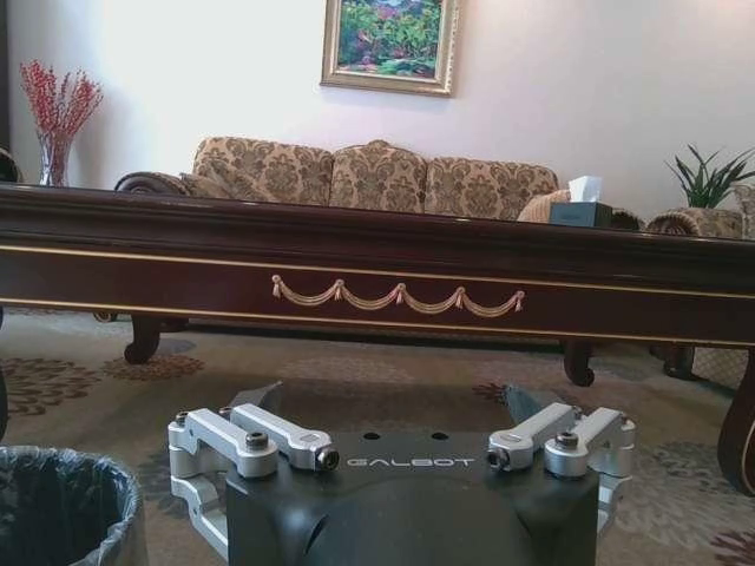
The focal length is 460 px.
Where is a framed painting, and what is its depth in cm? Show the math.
Location: (383, 44)
Edges: (324, 39), (453, 48)
Apparent span = sqrt((453 - 324)^2 + (48 - 39)^2) = 129 px
Physical span: about 77.6 cm
Depth = focal length * physical span / apparent span = 460 * 77.6 / 129 = 276.7 cm
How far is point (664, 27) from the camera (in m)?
2.845
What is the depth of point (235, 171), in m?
2.057
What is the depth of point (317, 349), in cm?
186.3
